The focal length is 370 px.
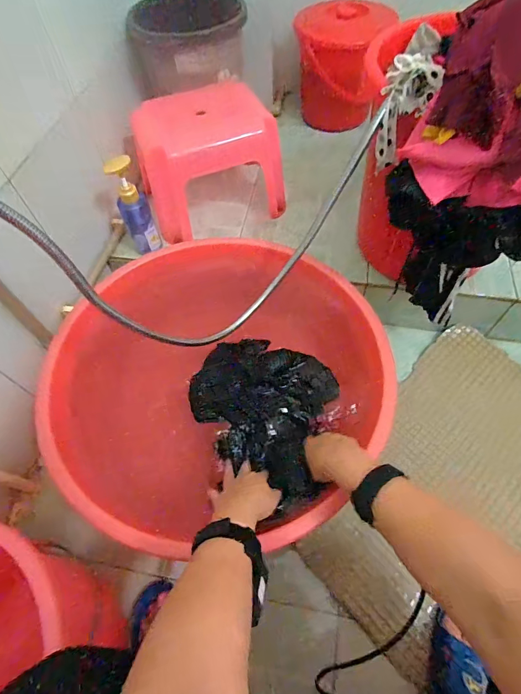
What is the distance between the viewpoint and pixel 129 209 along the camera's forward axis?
0.760 metres

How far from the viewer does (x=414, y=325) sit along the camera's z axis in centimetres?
84.2

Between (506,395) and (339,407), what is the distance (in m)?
0.424

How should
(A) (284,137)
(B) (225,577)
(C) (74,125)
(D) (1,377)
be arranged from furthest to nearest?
(A) (284,137)
(C) (74,125)
(D) (1,377)
(B) (225,577)

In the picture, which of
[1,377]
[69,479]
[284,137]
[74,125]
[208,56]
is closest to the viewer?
[69,479]

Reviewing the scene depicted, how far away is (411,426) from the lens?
0.779 m

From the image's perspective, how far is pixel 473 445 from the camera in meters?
0.771

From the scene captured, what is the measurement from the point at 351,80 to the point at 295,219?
36.9cm

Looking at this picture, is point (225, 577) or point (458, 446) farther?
point (458, 446)

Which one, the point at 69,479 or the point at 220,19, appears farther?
the point at 220,19

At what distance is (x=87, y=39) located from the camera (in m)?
0.722

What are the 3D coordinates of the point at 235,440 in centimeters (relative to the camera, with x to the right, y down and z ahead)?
(-4.0, 15.3, 60.0)

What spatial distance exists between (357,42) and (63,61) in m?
0.639

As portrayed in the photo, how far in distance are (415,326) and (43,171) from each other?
809mm

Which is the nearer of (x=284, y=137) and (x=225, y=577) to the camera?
(x=225, y=577)

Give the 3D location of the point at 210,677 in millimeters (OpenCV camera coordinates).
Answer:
(-33, 220, 241)

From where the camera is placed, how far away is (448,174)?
0.441 metres

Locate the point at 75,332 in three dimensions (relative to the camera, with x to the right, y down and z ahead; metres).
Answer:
(-0.330, -0.026, 0.659)

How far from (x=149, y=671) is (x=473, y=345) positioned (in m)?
0.830

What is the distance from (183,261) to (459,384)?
652 mm

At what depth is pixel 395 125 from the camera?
0.502 m

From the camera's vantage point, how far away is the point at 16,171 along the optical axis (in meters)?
0.615

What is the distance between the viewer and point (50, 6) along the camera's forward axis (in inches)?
25.21
